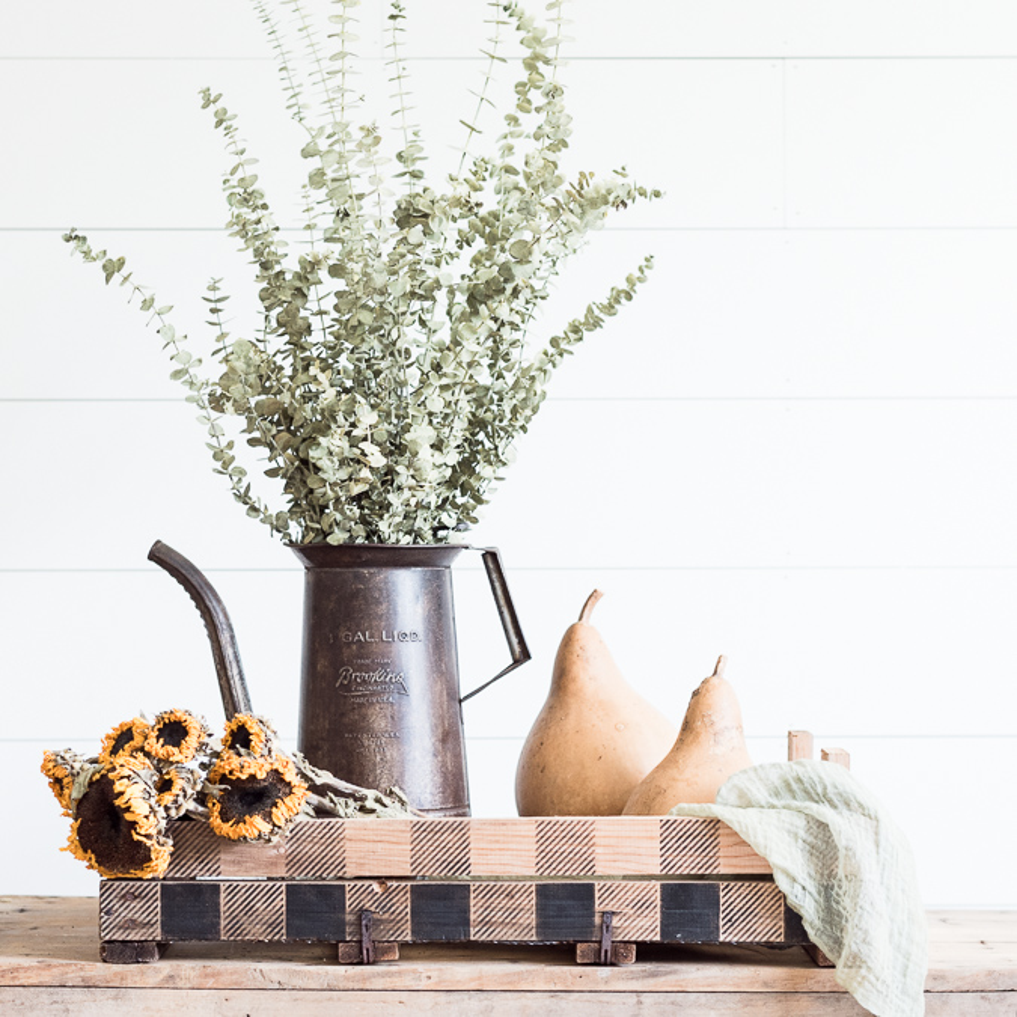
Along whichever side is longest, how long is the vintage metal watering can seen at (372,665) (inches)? 14.1in
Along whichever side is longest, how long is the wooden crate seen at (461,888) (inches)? 21.6in
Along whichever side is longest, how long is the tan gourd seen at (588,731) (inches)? 7.9in
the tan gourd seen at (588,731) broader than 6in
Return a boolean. false
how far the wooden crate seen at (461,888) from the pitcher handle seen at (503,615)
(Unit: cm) 32.2cm
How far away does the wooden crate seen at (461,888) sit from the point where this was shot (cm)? 151.9cm
